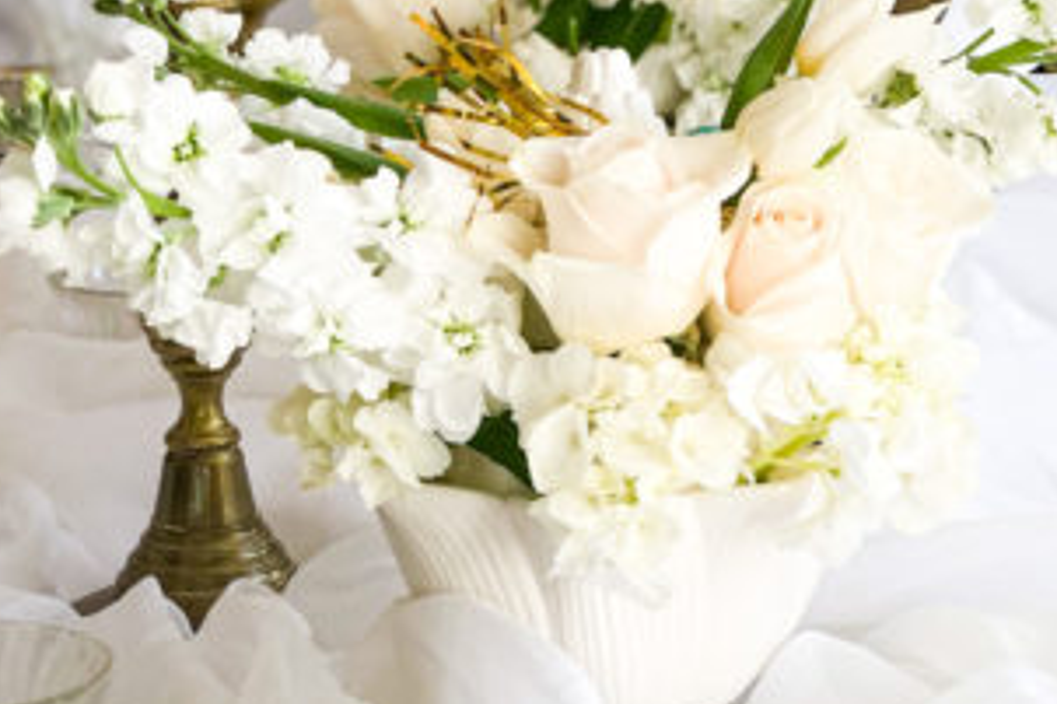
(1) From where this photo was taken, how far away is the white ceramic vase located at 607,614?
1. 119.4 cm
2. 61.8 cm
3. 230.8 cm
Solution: 1.
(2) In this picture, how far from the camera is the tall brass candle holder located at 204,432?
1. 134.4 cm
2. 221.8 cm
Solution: 1.
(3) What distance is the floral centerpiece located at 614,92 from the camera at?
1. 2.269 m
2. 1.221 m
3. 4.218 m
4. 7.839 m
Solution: 2.
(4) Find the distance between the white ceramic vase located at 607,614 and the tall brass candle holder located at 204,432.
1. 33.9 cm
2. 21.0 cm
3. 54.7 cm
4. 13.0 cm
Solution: 2.
